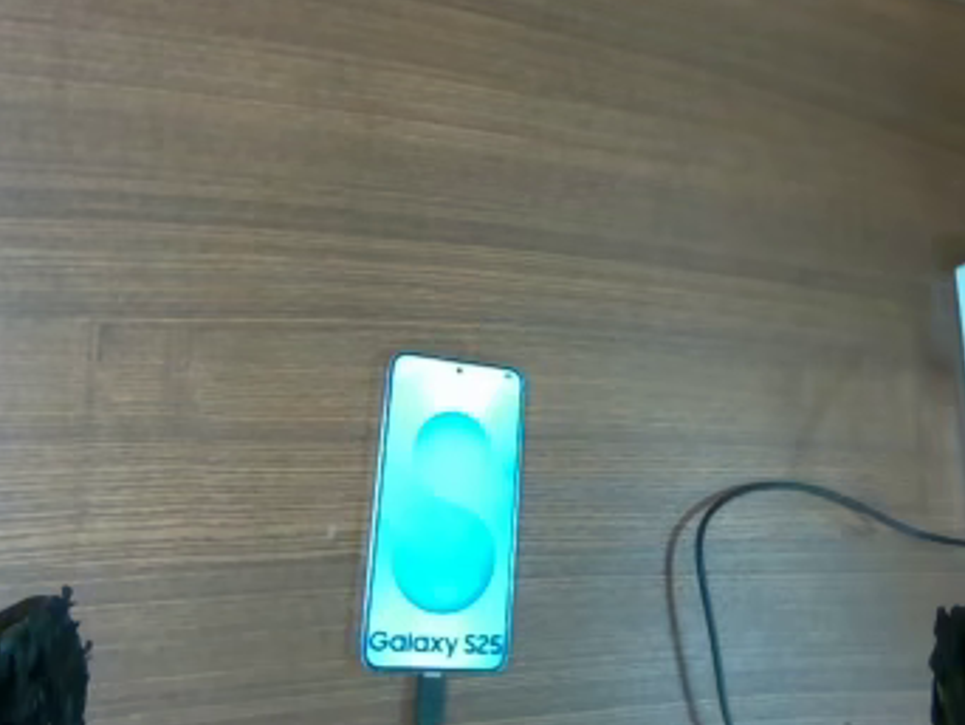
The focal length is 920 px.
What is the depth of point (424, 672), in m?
0.419
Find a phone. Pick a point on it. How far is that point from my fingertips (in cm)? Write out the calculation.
Where the fingertips would meet: at (517, 653), depth ≈ 9.5 cm
Phone: at (452, 424), depth ≈ 44.7 cm
Ahead = object depth - fingertip depth = 44.7 - 9.5 = 35.2 cm
Right of the fingertips ≈ -3.5 cm
Down from the fingertips ≈ 1.3 cm
Distance = sqrt(ahead^2 + right^2 + down^2) = sqrt(35.2^2 + (-3.5)^2 + 1.3^2) = 35.4 cm
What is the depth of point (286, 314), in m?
0.432
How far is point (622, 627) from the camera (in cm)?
46.9
